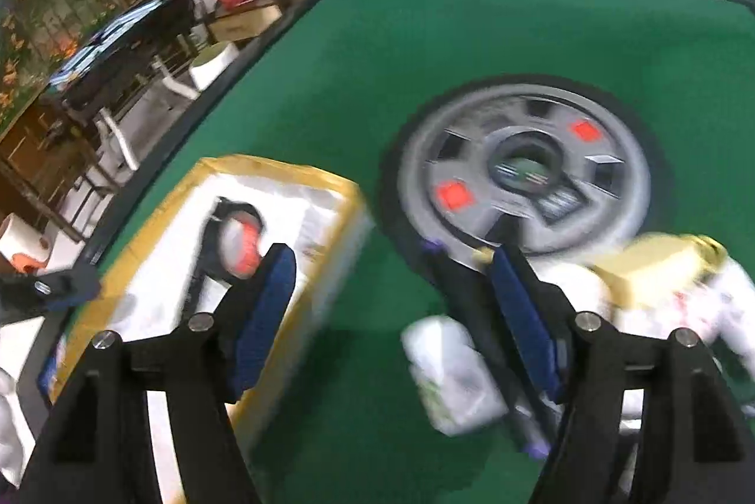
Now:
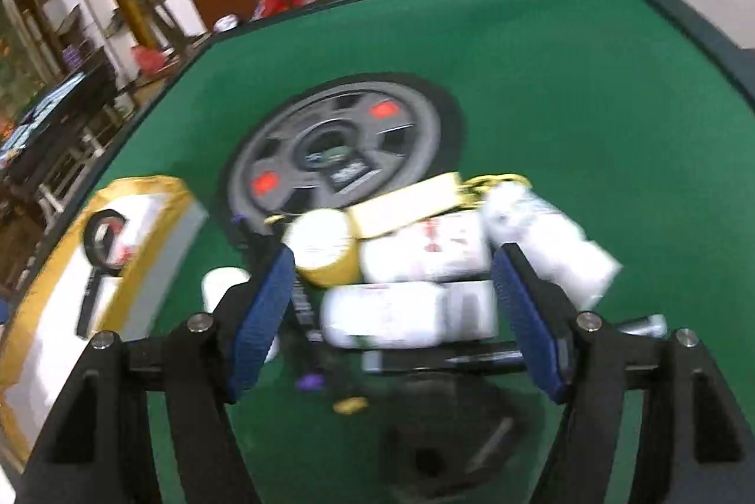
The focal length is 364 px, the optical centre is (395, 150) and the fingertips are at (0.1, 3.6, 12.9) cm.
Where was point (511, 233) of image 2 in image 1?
[736, 315]
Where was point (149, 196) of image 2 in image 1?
[307, 197]
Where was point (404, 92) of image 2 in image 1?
[600, 113]
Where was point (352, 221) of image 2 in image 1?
[605, 282]
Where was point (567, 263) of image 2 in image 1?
out of view
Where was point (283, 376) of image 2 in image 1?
[509, 439]
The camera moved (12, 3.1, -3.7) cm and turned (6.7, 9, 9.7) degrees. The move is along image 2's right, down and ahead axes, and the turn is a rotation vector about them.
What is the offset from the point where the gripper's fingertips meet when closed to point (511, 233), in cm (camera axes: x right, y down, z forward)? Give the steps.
Same point in image 1: (736, 315)
Lens distortion: too large to triangulate
Depth ≈ 17.0 cm
Right of the camera ≈ 5.7 cm
Down from the camera ≈ 4.1 cm
Offset = (right, down, depth) − fingertips = (5.7, 4.1, 17.0) − (0.1, 3.6, 12.9) = (5.6, 0.5, 4.1) cm
If I closed now, would that point be between the fingertips? no
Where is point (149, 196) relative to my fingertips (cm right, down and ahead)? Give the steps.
Same point in image 1: (307, 197)
Lens distortion: too large to triangulate
Depth ≈ 27.4 cm
Right of the camera ≈ -22.4 cm
Down from the camera ≈ 4.3 cm
Offset = (right, down, depth) − fingertips = (-22.4, 4.3, 27.4) − (0.1, 3.6, 12.9) = (-22.5, 0.7, 14.5) cm
If I closed now, would that point be between the fingertips? no
